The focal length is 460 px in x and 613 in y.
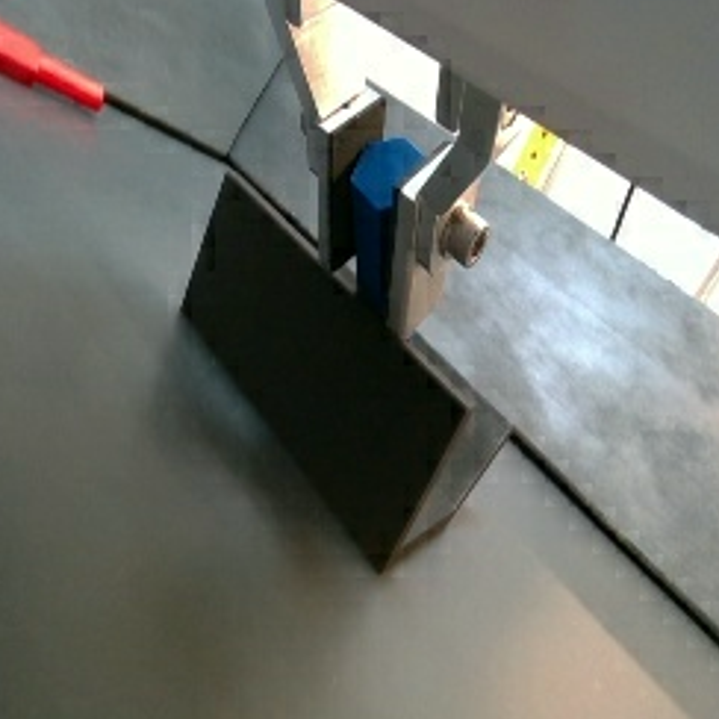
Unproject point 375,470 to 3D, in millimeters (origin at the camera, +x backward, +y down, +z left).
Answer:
(-144, 26, -5)

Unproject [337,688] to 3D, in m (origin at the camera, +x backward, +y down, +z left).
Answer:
(-0.103, 0.056, 0.005)

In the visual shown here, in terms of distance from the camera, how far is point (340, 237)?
5.82 inches

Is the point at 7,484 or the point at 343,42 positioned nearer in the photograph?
the point at 7,484

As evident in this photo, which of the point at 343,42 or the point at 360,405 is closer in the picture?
the point at 343,42

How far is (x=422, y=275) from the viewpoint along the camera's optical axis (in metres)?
0.130

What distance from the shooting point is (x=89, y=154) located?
27.2 cm

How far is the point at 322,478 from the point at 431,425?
0.042 metres

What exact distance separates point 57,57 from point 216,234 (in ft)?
0.944

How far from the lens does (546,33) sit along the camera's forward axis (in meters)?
0.065

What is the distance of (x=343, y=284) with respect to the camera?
152mm

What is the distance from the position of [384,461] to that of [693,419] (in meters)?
0.319

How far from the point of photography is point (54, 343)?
0.430 ft

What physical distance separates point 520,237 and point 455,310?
95 mm

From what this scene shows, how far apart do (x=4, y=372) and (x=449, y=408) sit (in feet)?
0.382

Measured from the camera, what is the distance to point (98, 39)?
0.385 m

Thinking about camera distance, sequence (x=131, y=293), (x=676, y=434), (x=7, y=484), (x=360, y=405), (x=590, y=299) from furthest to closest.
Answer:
(x=590, y=299) → (x=676, y=434) → (x=131, y=293) → (x=360, y=405) → (x=7, y=484)

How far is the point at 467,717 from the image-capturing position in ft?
0.390

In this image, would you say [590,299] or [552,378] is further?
[590,299]

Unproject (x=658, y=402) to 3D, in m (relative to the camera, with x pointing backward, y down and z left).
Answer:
(-0.357, 0.025, -0.230)

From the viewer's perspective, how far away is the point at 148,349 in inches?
6.23

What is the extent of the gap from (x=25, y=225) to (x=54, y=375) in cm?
7.7

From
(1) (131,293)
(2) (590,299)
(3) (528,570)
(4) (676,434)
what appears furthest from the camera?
(2) (590,299)
